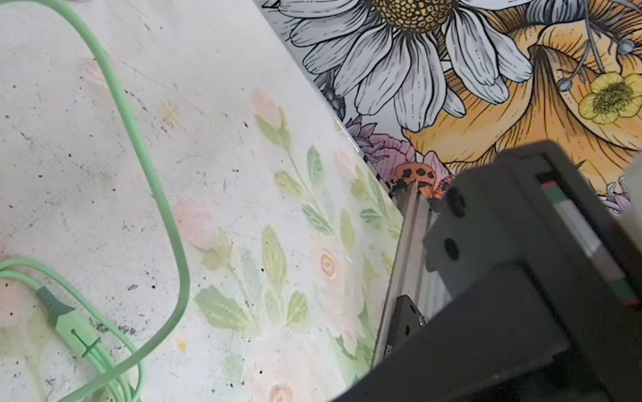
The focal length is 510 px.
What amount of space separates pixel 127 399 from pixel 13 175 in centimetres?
14.0

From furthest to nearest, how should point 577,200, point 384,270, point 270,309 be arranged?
1. point 384,270
2. point 270,309
3. point 577,200

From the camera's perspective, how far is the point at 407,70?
680mm

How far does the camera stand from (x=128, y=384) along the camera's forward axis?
0.284 meters

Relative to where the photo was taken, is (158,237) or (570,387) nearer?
(570,387)

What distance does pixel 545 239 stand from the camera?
0.132 m

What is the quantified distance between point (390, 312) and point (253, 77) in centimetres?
27.3

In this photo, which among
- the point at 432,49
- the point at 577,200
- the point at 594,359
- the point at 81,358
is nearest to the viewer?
the point at 594,359

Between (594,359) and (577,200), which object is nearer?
(594,359)

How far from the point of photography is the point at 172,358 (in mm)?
318

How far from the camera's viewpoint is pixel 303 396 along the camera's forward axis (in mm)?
407

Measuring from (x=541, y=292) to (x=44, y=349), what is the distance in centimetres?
24.2

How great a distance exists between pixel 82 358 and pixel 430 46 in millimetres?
537

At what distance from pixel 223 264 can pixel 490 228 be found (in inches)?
11.02

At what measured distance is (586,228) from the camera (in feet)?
0.452

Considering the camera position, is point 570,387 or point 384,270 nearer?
point 570,387

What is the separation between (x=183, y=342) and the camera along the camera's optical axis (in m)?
0.330

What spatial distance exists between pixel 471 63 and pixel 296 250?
33.6 cm

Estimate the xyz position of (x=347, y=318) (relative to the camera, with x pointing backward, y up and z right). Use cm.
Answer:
(-49.9, -10.3, 1.9)

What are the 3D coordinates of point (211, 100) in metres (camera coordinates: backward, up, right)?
(-0.459, 0.087, -0.103)

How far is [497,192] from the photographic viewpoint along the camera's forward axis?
5.45 inches

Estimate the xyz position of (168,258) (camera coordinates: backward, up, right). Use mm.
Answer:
(-347, -38, -109)

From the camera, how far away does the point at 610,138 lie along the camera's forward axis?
0.661 meters
